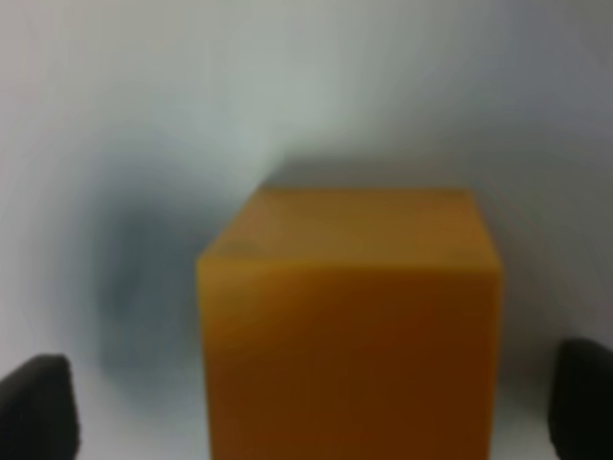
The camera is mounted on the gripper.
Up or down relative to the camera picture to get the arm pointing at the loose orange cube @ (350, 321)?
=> Up
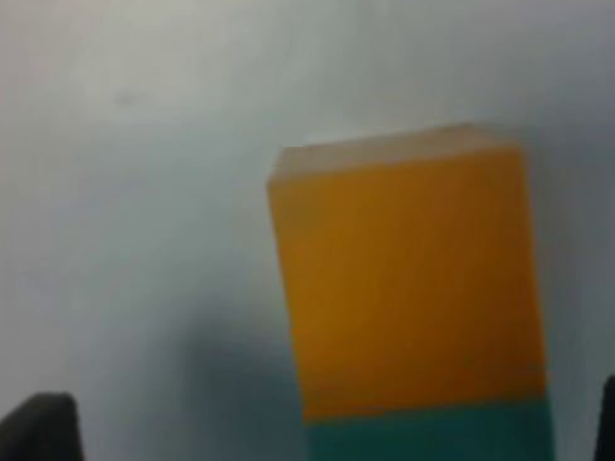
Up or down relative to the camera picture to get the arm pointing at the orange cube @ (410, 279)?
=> Up
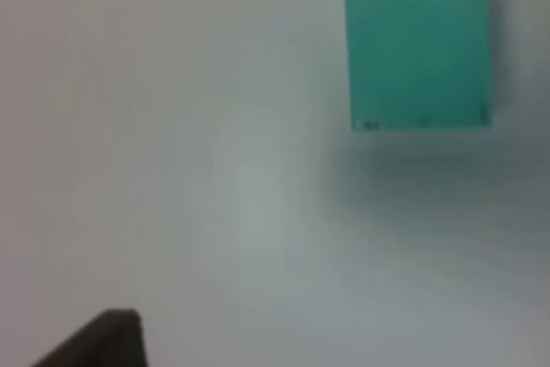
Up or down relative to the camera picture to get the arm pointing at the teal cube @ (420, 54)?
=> Up
